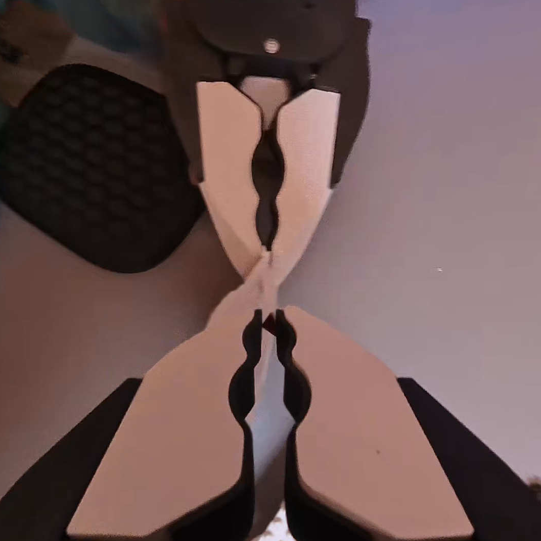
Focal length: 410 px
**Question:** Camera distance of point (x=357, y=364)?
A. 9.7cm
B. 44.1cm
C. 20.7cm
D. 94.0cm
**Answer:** A

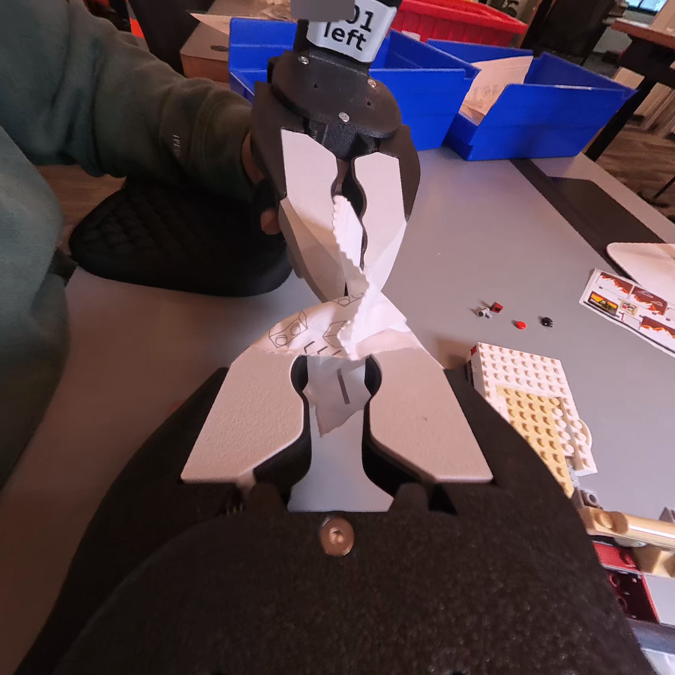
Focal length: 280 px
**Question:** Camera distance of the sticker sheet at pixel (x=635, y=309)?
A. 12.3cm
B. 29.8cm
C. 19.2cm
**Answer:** B

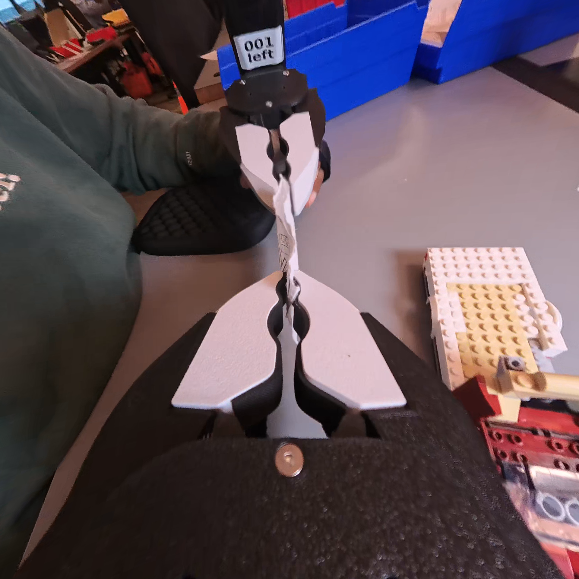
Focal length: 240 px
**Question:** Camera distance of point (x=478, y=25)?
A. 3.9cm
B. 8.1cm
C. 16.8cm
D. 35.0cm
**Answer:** D

